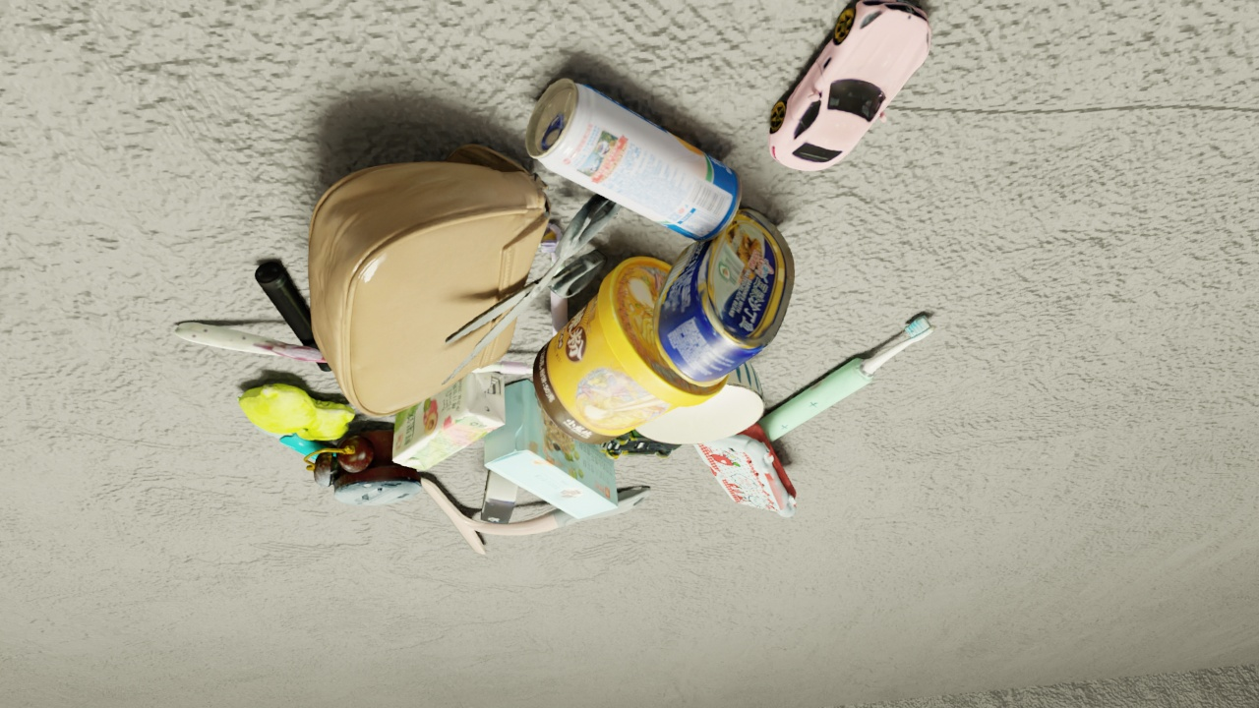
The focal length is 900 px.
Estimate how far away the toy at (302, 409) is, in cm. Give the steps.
Endpoints: (241, 395), (345, 432)
Real size ≈ 9.8 cm
Size in the image = √((345 − 241)² + (432 − 395)²) = 110 px
Depth = focal length × real size ÷ size in the image = 900 × 9.8 ÷ 110 = 80.2 cm
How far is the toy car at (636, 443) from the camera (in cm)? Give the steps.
Endpoints: (602, 448), (679, 446)
Real size ≈ 7.7 cm
Size in the image = √((679 − 602)² + (448 − 446)²) = 77 px
Depth = focal length × real size ÷ size in the image = 900 × 7.7 ÷ 77 = 90.0 cm
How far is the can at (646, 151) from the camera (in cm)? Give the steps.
Endpoints: (533, 110), (735, 212)
Real size ≈ 14.0 cm
Size in the image = √((735 − 533)² + (212 − 110)²) = 226 px
Depth = focal length × real size ÷ size in the image = 900 × 14.0 ÷ 226 = 55.8 cm
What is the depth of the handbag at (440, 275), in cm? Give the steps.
Endpoints: (395, 163), (395, 413)
Real size ≈ 16.6 cm
Size in the image = 413 − 163 = 250 px
Depth = focal length × real size ÷ size in the image = 900 × 16.6 ÷ 250 = 59.8 cm
